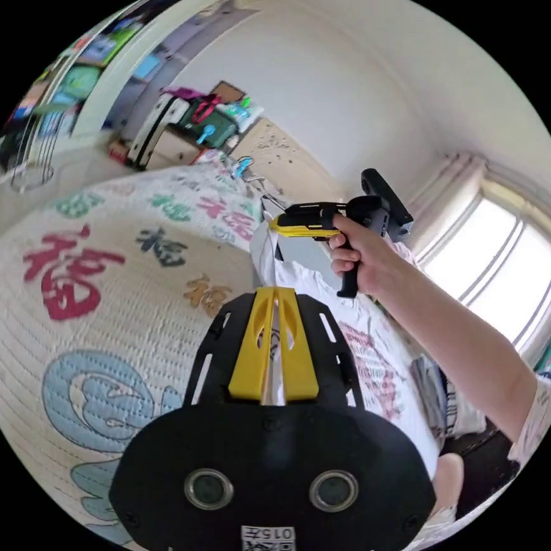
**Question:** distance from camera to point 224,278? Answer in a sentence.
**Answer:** Looking through the camera, point 224,278 is about 29.2 centimeters away.

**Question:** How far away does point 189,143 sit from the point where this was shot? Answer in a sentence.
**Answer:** The distance between the lens and point 189,143 is 117.5 centimeters.

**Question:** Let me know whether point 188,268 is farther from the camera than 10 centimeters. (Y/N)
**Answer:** Y.

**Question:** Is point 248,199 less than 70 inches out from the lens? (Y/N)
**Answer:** Y.

